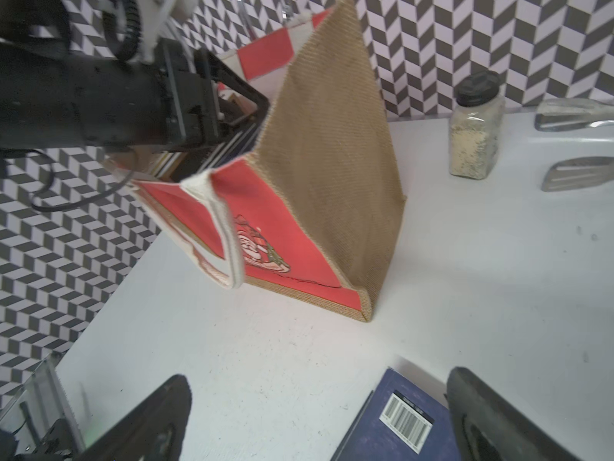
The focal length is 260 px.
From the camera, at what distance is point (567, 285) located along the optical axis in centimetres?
25.7

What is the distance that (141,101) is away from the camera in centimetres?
19.3

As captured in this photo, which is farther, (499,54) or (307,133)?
(499,54)

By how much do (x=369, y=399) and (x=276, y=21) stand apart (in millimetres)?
617

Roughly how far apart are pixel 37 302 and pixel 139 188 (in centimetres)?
52.0

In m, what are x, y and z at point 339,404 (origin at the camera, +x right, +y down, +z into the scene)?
(0.035, 0.174, 0.271)

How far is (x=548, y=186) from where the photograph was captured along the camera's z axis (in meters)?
0.316

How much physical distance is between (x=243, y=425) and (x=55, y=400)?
411 mm

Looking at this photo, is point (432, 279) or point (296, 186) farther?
point (432, 279)

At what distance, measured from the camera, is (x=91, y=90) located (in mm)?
173

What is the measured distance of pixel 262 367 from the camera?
0.329m

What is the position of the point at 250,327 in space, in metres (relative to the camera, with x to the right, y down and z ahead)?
(-0.083, 0.134, 0.372)

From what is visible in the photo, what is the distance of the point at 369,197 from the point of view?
0.932ft

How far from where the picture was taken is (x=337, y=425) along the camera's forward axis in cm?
26.2

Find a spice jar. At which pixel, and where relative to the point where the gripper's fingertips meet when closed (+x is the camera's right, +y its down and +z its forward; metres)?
(477, 131), offset (0.204, -0.163, 0.224)

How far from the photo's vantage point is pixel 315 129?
20.1 cm

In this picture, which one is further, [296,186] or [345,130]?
[345,130]

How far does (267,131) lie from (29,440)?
63.0cm
